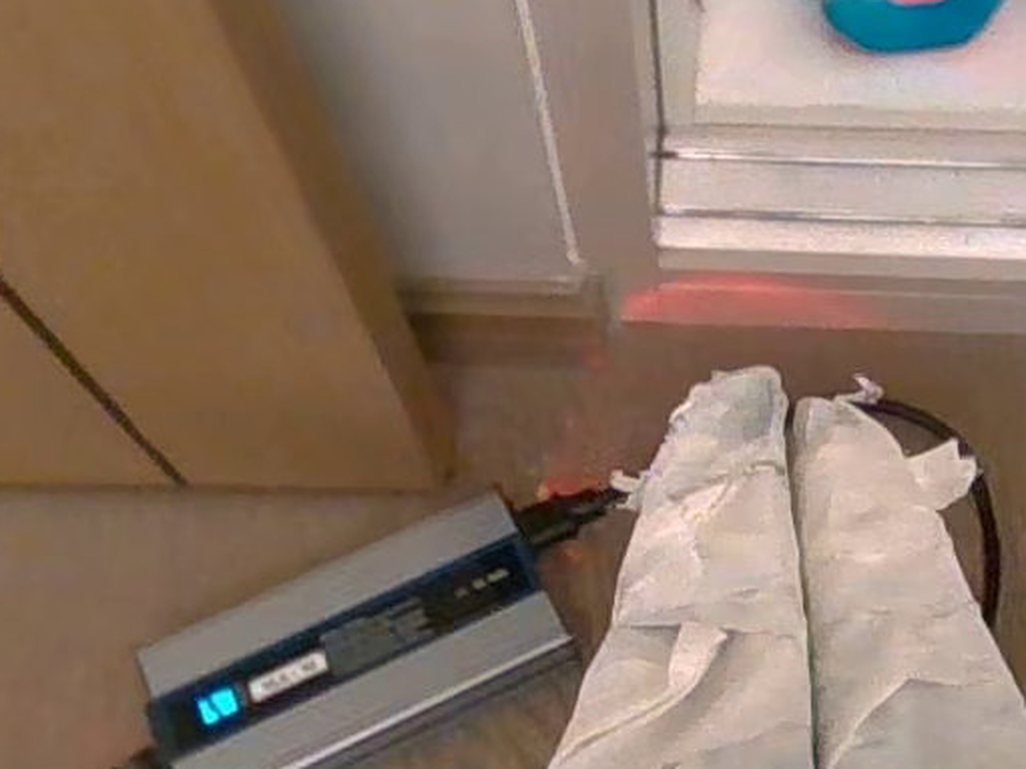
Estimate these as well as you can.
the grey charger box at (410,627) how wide Maybe 0.11 metres.
